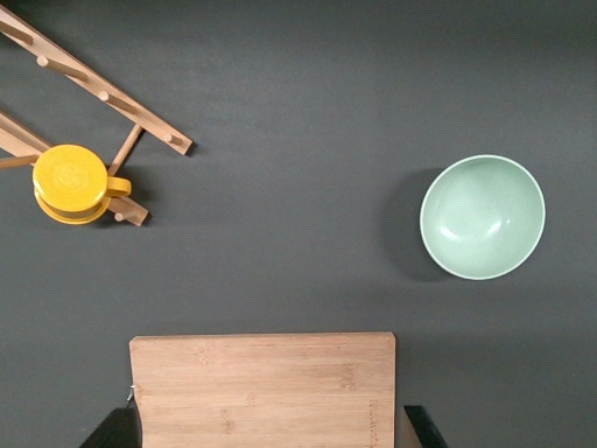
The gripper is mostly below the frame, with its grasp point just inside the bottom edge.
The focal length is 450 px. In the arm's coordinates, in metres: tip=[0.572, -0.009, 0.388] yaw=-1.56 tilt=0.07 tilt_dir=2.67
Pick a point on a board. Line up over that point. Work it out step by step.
Board: at (258, 420)
Spot straight below the gripper: (302, 266)
Offset right in the image ≈ -0.059 m
Offset up in the image ≈ -0.196 m
Image right, in the arm's axes = (cos(yaw), sin(yaw)) = (cos(-1.56), sin(-1.56)) = (0.011, -1.000)
Image up, in the arm's axes = (-sin(yaw), cos(yaw)) = (1.000, 0.011)
Move = offset right · image right + offset up · image up = -0.059 · (0.011, -1.000) + (-0.196) · (1.000, 0.011) = (-0.197, 0.057) m
Goal = tip + move = (0.572, -0.009) + (-0.197, 0.057) = (0.375, 0.048) m
Distance to move = √((-0.197)² + 0.057²) = 0.205 m
Lined up already (within 0.02 m)? 0.205 ≥ 0.02, so no
